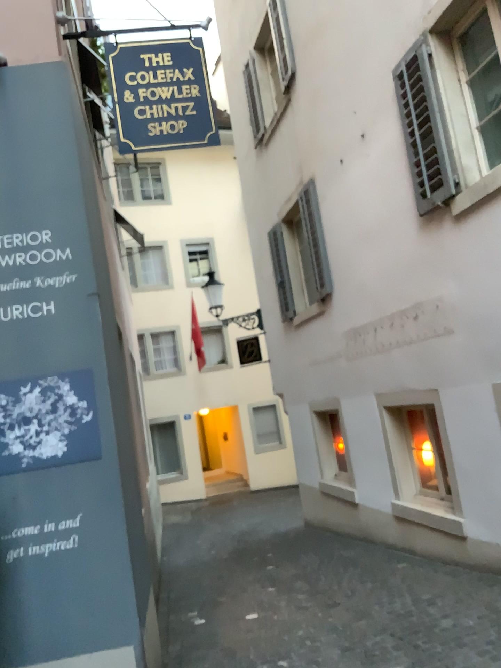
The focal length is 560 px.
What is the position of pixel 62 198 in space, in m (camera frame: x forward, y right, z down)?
(3.34, -1.11, -0.77)

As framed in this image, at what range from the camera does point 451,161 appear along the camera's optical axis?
14.8 feet

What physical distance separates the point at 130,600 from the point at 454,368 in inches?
126

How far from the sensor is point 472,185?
4348 mm

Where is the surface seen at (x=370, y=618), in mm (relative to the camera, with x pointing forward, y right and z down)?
(4137, 895, 2152)

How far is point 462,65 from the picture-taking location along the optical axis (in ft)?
14.7

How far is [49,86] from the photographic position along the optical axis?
11.3 feet

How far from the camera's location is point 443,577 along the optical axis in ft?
16.0

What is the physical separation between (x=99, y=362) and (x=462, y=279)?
2.97m

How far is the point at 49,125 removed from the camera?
3412mm

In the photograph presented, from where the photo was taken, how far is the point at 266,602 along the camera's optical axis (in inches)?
193

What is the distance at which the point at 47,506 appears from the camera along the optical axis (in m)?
3.04

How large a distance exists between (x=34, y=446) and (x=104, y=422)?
1.30 feet

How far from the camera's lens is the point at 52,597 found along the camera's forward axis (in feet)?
9.68

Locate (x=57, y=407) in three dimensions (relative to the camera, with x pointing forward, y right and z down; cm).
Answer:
(312, -107, 45)

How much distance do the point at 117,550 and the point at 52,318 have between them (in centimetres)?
134

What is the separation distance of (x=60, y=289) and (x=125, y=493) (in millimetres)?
1257
